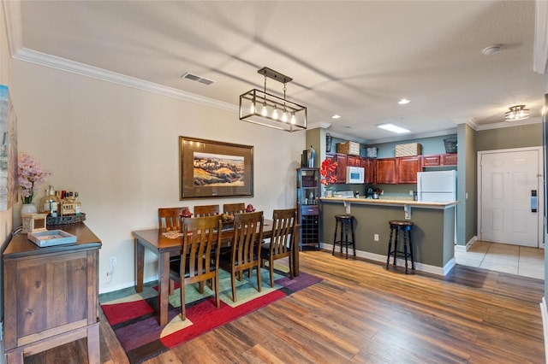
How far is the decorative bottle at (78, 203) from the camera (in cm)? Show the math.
Opposite edges: (77, 192), (78, 215)
True span ≈ 24.8 cm
Span in the image = sqrt((78 - 77)^2 + (215 - 192)^2) = 23 px
Focal length ≈ 250 px
Distance from the camera = focal length * true span / span in the image = 250 * 24.8 / 23 = 269.6 cm
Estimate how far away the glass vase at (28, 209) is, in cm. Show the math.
Opposite edges: (20, 209), (36, 208)
True span ≈ 14.6 cm
Span in the image = sqrt((36 - 20)^2 + (209 - 208)^2) = 16 px
Distance from the camera = focal length * true span / span in the image = 250 * 14.6 / 16 = 228.1 cm
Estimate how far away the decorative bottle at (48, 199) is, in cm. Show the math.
Opposite edges: (49, 185), (49, 216)
True span ≈ 31.0 cm
Span in the image = 216 - 185 = 31 px
Distance from the camera = focal length * true span / span in the image = 250 * 31.0 / 31 = 250.0 cm
